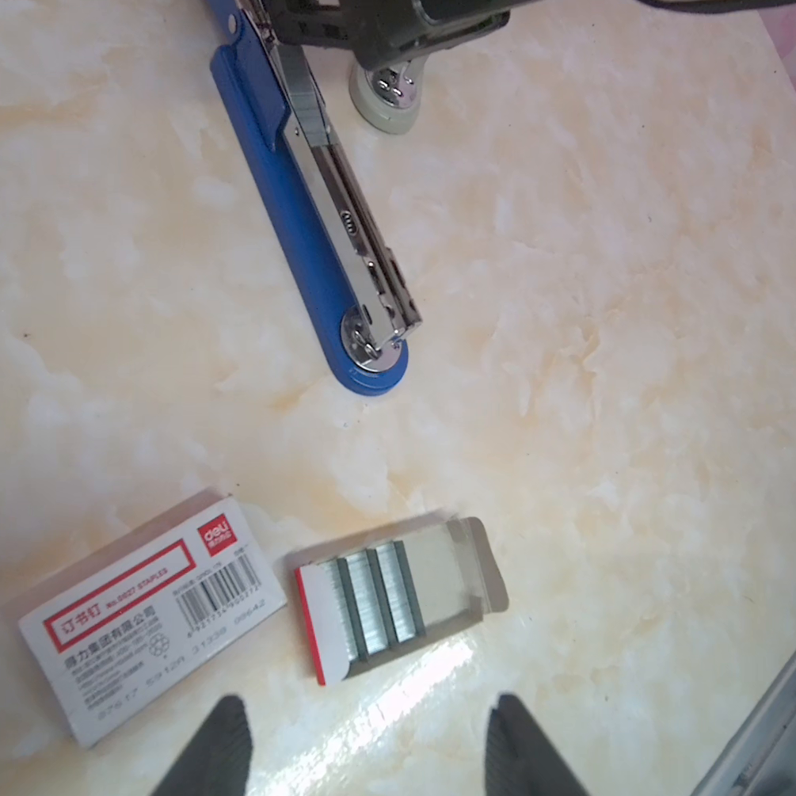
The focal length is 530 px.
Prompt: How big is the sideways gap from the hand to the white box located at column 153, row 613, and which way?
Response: Left: 2.5 inches

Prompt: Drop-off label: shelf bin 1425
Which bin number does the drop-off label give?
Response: Bin 1425

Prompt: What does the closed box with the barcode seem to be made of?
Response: Thin cardboard

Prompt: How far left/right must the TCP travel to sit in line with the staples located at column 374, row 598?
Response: Right: 0.2 inches

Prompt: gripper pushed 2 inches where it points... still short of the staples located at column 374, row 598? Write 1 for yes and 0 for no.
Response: 1

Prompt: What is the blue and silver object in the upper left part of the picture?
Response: A stapler

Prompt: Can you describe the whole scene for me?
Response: A blue and silver stapler lies on a shiny, cream-coloured marbled surface. Below it are a closed white and red Deli staples box and a smaller open box with strips of staples inside. Dark gripper fingers show at the bottom edge, and a black object pokes in from the top.

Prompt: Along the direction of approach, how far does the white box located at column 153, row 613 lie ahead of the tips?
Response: 2.4 inches

